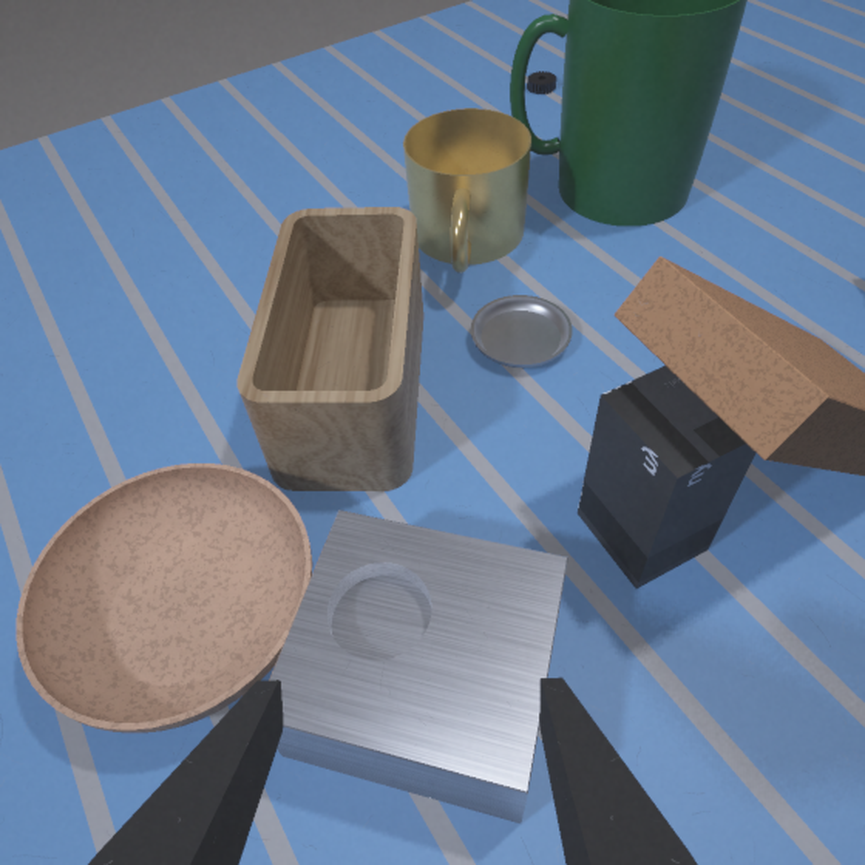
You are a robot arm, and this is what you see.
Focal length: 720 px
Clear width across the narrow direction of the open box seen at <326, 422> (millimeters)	60
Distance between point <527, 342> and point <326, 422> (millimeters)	151
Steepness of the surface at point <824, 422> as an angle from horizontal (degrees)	90
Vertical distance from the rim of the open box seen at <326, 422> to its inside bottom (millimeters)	61
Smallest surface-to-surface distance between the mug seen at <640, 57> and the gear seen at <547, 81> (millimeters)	102
